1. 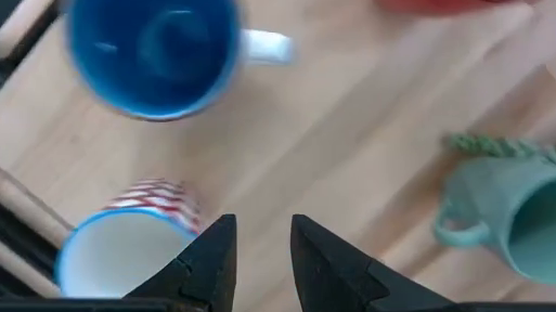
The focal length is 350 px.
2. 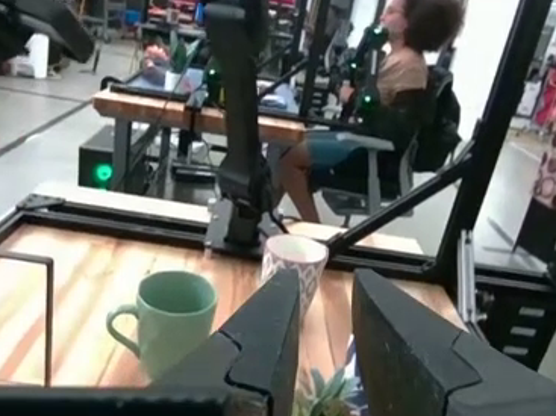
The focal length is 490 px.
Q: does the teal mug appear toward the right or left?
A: left
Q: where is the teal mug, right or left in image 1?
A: right
